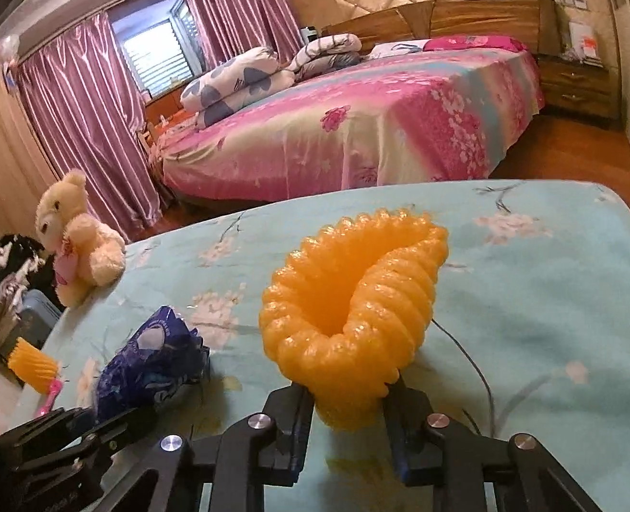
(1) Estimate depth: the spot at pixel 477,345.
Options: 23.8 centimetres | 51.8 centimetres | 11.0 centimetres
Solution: 11.0 centimetres
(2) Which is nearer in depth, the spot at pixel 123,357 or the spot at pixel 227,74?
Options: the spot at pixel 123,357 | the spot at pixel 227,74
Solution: the spot at pixel 123,357
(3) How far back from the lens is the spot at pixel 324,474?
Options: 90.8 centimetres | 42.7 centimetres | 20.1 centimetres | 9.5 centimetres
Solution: 9.5 centimetres
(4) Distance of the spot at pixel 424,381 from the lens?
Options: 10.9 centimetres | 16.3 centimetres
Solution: 10.9 centimetres
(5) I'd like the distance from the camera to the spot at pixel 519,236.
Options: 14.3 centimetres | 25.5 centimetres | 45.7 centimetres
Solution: 14.3 centimetres
